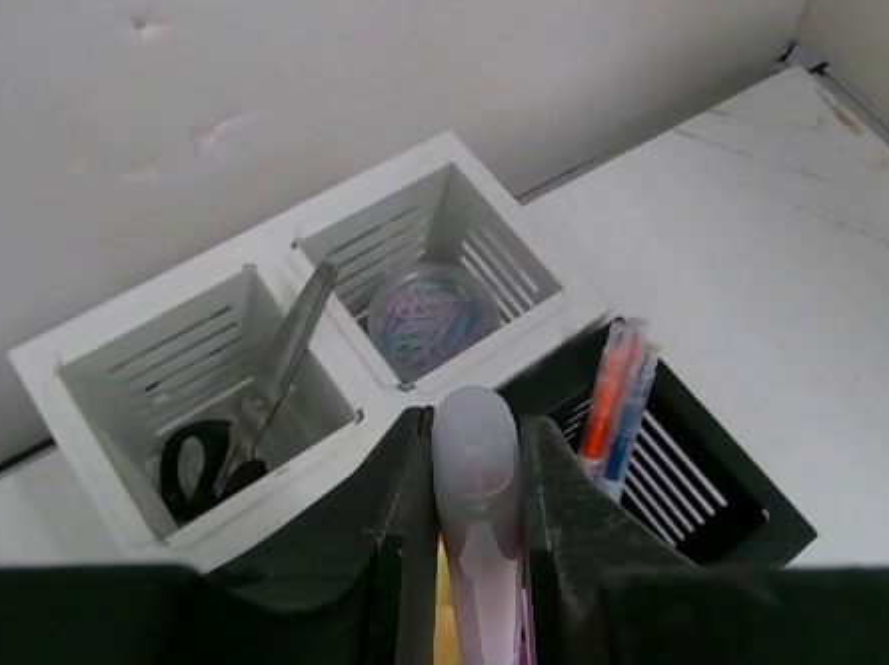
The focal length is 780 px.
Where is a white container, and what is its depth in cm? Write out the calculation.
Position in the image: (160, 358)
Edges: (78, 478), (533, 231)
Span in pixels = √((533 - 78)² + (478 - 231)²) = 518 px
Actual span ≈ 18.2 cm
Depth = focal length · actual span / span in pixels = 780 · 18.2 / 518 = 27.4 cm
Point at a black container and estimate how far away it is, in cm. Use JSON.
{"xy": [694, 484], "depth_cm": 29.9}
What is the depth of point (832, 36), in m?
0.586
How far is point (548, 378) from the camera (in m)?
0.285
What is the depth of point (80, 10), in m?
0.267
